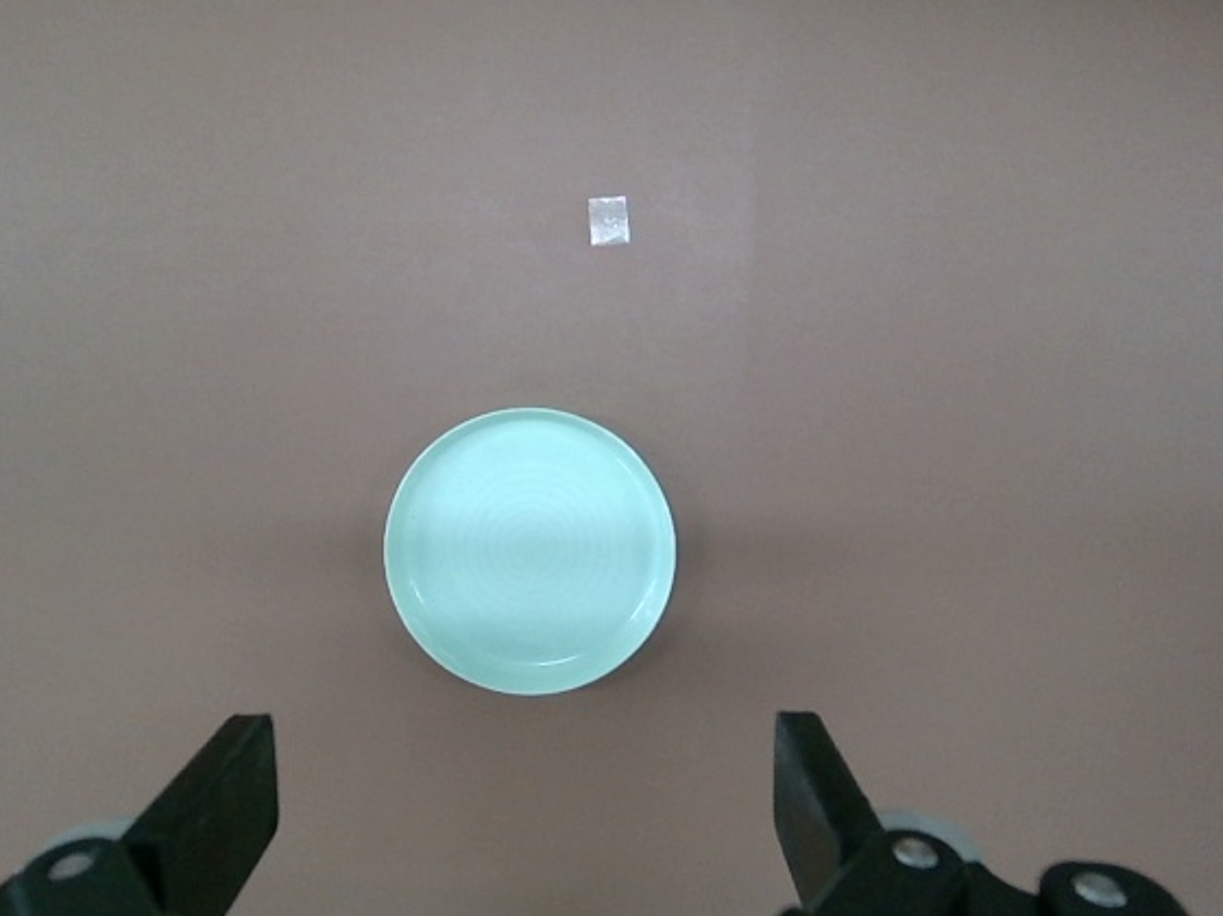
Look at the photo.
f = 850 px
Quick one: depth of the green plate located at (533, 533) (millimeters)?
552 millimeters

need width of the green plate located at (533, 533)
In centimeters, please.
18.6 centimeters

